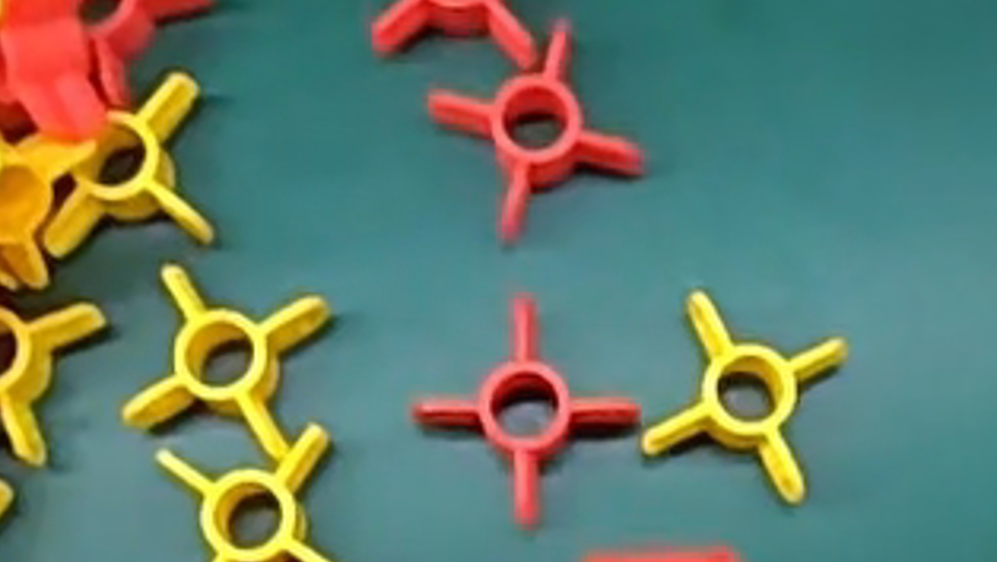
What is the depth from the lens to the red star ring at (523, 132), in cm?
49.3
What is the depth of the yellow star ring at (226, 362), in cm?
48.6
